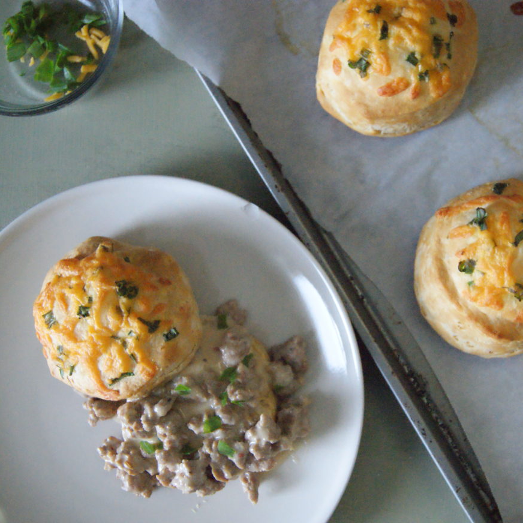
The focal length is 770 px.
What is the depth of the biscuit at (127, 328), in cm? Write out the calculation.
Edges: (33, 320), (201, 320)
Actual size ≈ 9.0 cm
Size in the image = 201 − 33 = 168 px
Distance from the camera = focal length × actual size ÷ size in the image = 770 × 9.0 ÷ 168 = 41.2 cm
